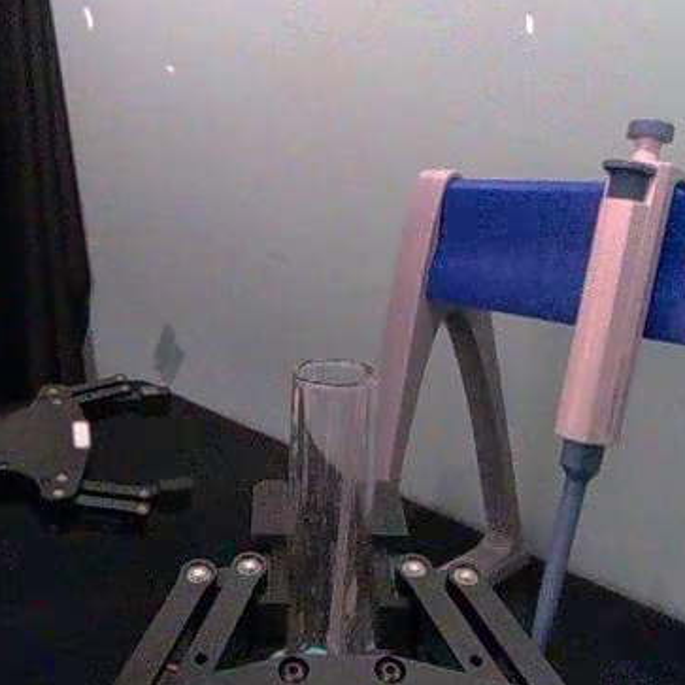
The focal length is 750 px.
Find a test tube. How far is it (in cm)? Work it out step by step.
Pixel: (331, 465)
Edges: (292, 506), (371, 506)
Size in pixels = 371 - 292 = 79 px
Physical size ≈ 1.5 cm
Depth = focal length * physical size / size in pixels = 750 * 1.5 / 79 = 14.2 cm
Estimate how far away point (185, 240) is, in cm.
82.8
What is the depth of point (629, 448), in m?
0.461
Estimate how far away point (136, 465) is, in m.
0.689
